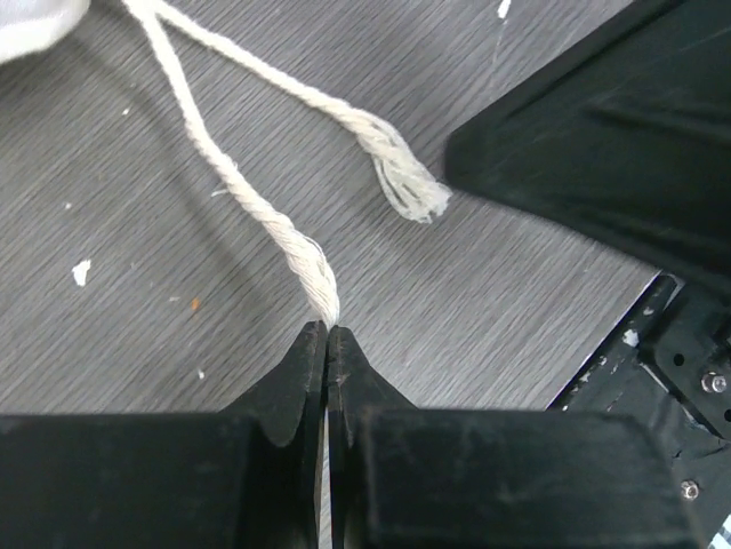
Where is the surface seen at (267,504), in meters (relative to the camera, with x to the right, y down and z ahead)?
(-0.010, 0.024, 0.049)

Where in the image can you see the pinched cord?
(239, 189)

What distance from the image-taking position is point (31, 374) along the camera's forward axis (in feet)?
0.605

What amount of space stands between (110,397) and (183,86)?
132 mm

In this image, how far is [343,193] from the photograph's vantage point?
0.717ft

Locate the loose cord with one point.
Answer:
(386, 154)

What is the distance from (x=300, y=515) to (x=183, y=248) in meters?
0.160

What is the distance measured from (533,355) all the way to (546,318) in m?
0.019

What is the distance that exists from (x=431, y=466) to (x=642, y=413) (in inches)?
10.34

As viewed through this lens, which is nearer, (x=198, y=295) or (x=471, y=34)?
(x=198, y=295)

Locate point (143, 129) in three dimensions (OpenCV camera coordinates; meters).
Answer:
(-0.092, -0.060, 0.198)

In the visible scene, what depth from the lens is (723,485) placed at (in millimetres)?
258

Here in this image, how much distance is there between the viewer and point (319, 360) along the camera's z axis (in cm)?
11.1

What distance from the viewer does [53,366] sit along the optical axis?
0.612 ft

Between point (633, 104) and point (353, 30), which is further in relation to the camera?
point (353, 30)

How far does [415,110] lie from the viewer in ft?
0.750

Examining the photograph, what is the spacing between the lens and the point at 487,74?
0.782ft

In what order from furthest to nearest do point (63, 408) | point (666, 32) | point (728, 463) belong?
point (728, 463) > point (63, 408) > point (666, 32)

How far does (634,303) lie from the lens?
0.834 feet
